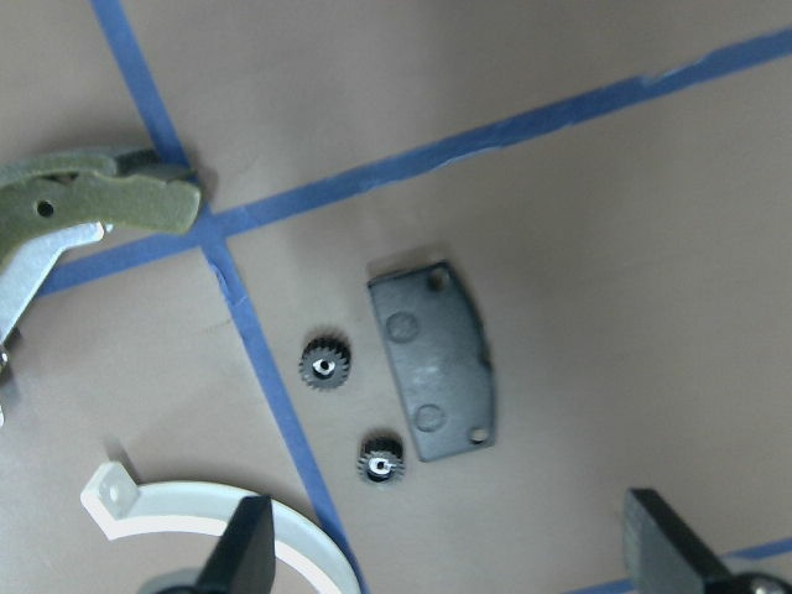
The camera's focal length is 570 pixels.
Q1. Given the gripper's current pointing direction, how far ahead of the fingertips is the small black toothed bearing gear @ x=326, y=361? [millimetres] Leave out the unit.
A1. 89

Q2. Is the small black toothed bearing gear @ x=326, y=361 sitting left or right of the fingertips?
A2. left

